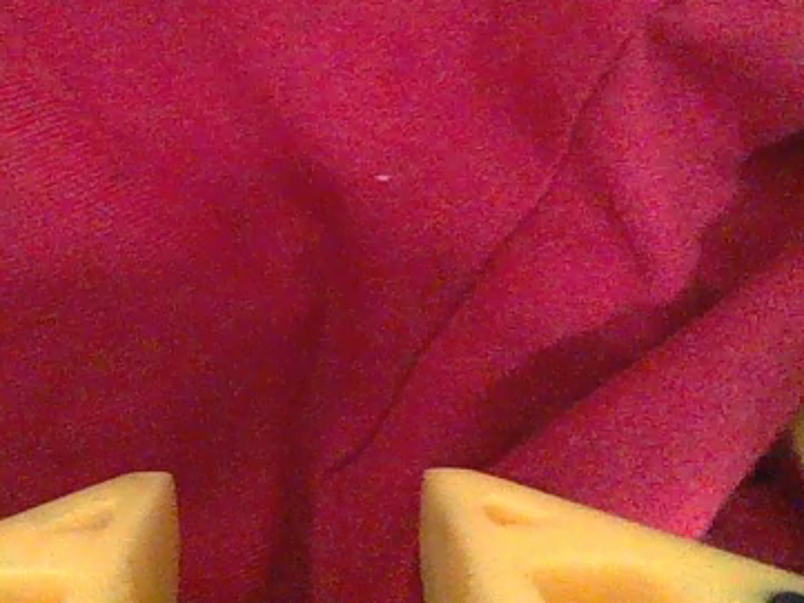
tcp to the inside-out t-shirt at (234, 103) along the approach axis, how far I'd say 3 cm.
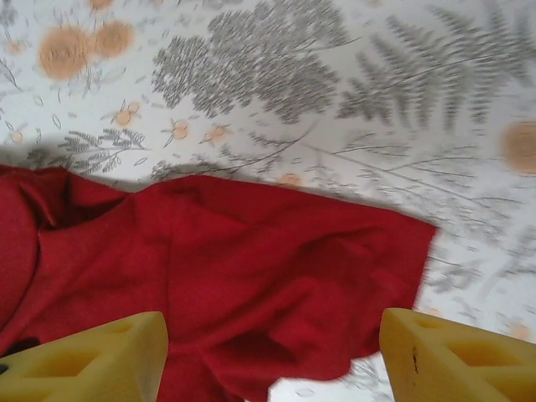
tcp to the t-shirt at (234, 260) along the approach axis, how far I'd say 11 cm.
